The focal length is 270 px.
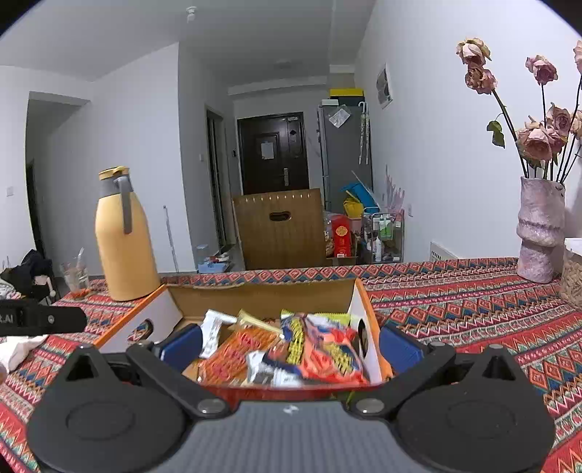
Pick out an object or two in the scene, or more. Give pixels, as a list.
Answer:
- vase [540,233]
- snack packs [327,349]

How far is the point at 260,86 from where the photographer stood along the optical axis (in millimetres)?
3861

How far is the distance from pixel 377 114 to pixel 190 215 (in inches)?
85.87

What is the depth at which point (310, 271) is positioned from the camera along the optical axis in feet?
2.06

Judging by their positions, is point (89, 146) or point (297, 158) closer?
point (89, 146)

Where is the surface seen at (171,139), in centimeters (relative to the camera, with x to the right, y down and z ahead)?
(-124.1, -126.7, 239.9)

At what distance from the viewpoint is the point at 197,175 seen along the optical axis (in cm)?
292.0

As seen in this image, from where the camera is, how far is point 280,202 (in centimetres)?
117.0

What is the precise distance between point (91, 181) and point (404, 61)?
344.2 cm

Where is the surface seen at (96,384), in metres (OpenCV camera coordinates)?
(-0.053, 0.033, 0.053)

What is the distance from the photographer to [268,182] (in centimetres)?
466.8

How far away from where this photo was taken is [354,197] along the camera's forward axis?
2.63 metres

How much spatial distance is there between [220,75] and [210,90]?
0.55m

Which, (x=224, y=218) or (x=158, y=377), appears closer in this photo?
(x=158, y=377)

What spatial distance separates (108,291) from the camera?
0.61 m

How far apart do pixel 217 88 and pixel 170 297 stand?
4.11 meters

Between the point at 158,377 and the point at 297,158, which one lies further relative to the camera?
the point at 297,158

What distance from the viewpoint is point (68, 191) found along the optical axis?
2575mm
